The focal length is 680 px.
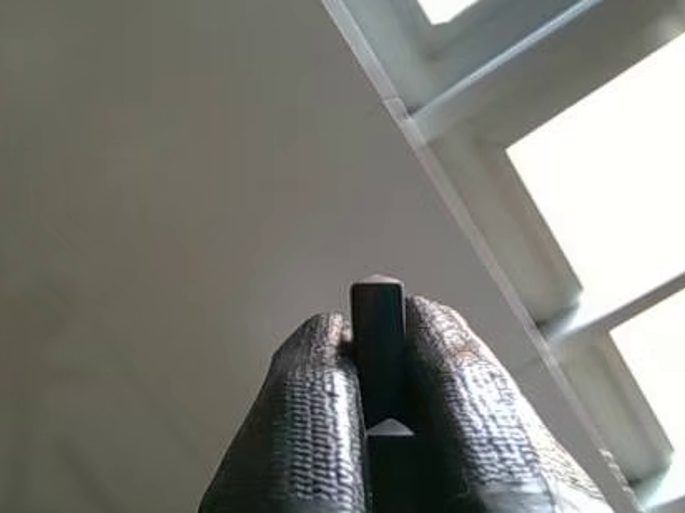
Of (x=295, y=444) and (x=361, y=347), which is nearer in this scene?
(x=295, y=444)

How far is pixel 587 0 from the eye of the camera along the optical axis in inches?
16.88

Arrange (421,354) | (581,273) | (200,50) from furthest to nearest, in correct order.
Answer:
1. (581,273)
2. (200,50)
3. (421,354)

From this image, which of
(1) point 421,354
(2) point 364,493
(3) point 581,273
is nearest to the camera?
(2) point 364,493

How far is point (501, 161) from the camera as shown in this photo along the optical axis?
0.458 meters

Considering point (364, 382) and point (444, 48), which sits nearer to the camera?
point (364, 382)

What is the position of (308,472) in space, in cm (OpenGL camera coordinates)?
(-0.3, -2.0, -6.0)

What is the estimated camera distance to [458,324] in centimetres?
9.0

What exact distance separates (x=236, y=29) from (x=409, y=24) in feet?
0.425

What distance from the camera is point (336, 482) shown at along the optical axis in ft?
0.197

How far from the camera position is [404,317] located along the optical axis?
0.089m

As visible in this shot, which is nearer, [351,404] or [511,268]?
[351,404]

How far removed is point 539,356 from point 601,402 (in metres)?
0.145

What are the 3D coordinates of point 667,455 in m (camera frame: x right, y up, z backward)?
(0.239, -0.147, -0.499)

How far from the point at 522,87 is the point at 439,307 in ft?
1.225

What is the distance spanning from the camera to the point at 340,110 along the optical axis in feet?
1.269

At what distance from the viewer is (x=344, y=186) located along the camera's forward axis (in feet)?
1.304

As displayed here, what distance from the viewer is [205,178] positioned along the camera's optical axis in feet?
1.293

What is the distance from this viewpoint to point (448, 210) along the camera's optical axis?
402 mm

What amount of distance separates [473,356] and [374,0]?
40.7cm

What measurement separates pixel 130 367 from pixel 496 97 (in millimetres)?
290

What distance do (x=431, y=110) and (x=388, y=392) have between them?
390mm

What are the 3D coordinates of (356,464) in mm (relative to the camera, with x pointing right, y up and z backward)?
(1, -20, -63)
